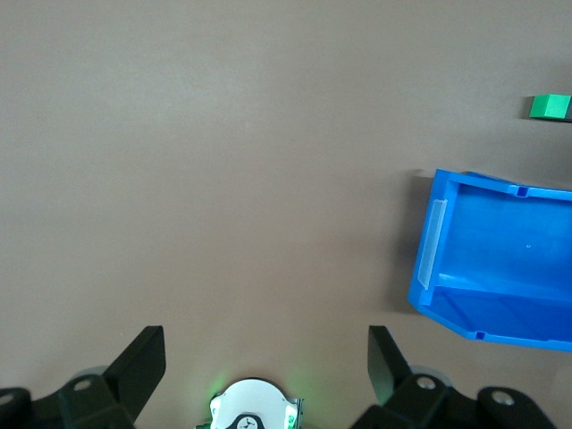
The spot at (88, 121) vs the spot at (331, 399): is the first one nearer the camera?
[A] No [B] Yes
B
